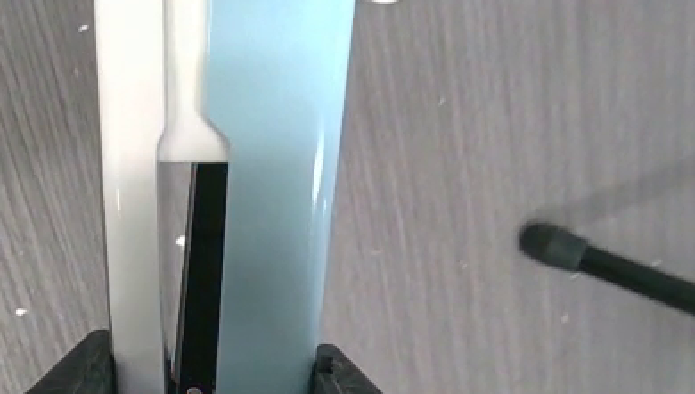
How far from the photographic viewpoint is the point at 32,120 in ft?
0.771

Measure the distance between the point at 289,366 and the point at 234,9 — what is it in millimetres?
54

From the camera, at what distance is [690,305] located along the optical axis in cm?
32.8

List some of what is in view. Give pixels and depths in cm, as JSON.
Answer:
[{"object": "blue-and-white stapler", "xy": [253, 100], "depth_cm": 10.8}]

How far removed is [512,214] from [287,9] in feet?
0.874

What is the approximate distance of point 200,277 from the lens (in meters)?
0.115

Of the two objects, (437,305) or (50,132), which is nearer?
(50,132)

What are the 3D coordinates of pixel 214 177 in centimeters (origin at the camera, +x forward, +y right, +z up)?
(11.2, -2.0, 0.3)

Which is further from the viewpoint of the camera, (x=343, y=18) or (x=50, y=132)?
(x=50, y=132)

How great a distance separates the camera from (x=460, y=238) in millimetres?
344

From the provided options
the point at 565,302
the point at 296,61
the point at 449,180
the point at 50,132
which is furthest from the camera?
the point at 565,302

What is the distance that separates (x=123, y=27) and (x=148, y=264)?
34mm

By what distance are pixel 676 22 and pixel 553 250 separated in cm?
12.7

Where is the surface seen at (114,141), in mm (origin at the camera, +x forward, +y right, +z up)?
(107, -33, 8)

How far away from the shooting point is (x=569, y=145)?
36.9 centimetres

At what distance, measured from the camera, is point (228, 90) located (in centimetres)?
10.7

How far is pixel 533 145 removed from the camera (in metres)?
0.357

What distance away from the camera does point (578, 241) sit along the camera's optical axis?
35.0 centimetres
